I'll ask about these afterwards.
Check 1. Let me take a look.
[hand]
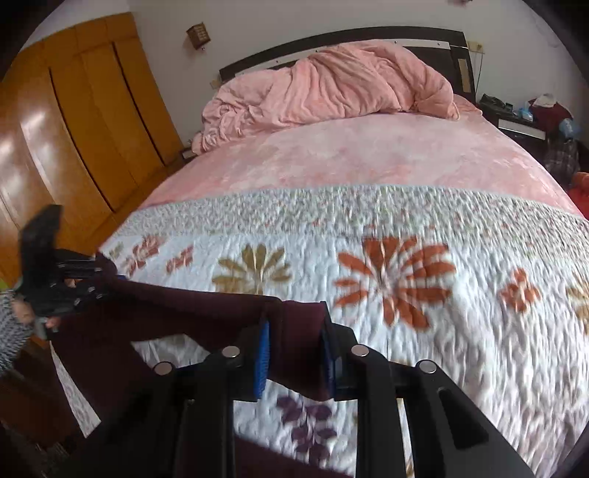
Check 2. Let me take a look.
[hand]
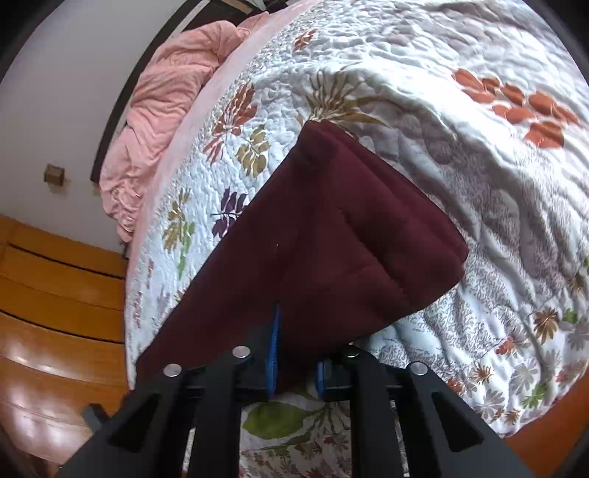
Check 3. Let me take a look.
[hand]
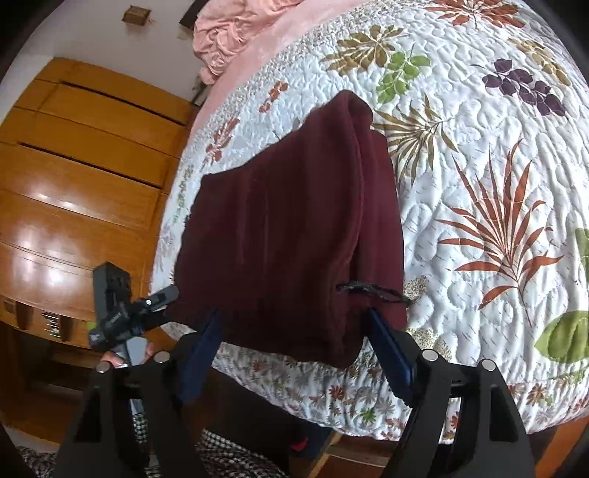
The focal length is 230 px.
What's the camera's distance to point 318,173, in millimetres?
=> around 139 millimeters
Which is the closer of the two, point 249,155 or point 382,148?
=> point 382,148
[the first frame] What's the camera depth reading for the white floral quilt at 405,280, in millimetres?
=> around 268 millimeters
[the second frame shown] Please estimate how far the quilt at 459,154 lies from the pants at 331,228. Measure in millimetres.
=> around 74 millimeters
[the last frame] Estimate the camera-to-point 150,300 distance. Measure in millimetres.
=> around 218 millimeters
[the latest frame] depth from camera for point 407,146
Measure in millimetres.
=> around 157 millimeters
